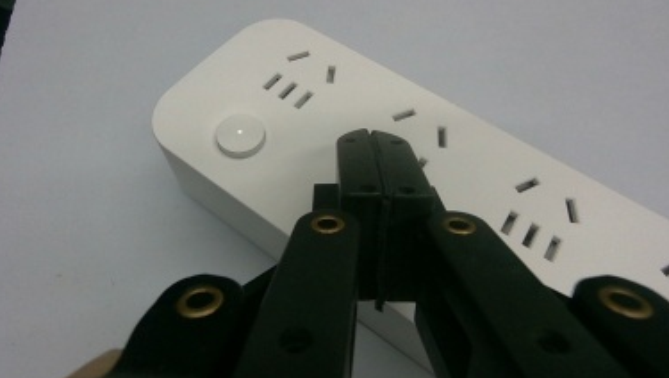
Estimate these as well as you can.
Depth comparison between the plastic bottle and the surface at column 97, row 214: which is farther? The camera can't see the plastic bottle from here.
Where along the depth axis is the surface at column 307, row 157, counting from the camera? Round it. Around 0.11 m.
Find the depth of the surface at column 407, row 364. Round it. Estimated at 0.11 m.
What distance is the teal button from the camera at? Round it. There isn't a teal button in this view.
